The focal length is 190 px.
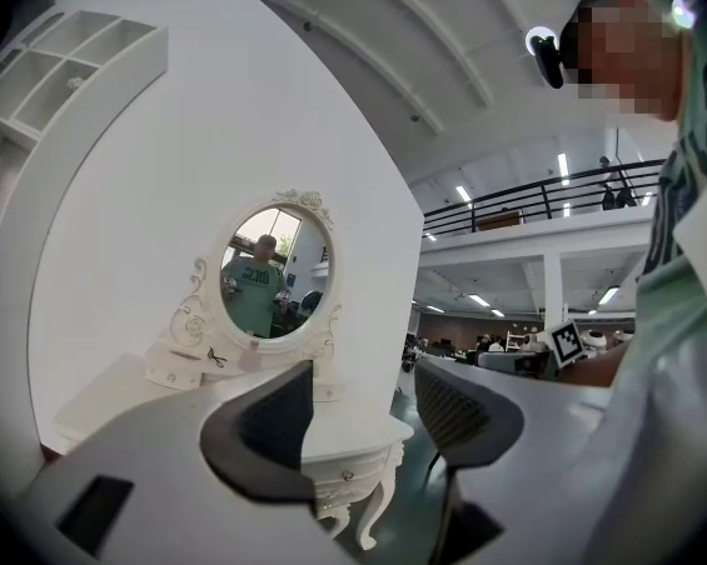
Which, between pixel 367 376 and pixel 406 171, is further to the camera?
pixel 406 171

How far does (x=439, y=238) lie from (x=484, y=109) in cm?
352.4

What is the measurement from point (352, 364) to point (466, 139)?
5.215m

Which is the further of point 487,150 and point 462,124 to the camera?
point 462,124

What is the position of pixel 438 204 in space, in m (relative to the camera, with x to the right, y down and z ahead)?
(2.858, -2.614, 5.683)

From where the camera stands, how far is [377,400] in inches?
41.55

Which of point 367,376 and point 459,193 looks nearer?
point 367,376

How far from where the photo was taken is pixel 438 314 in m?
6.505

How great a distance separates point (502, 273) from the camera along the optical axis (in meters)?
3.204

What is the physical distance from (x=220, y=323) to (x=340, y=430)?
540 mm

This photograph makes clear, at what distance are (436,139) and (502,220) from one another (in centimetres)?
310.7

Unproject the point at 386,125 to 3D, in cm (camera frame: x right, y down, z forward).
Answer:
(83.0, -412.2, 399.1)

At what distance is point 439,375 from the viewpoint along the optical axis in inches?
2.95

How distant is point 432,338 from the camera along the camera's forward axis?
6.462 meters

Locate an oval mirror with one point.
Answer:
(268, 274)

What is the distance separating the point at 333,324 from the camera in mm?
869

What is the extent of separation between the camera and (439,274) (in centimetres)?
416.0

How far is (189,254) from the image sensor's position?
533mm
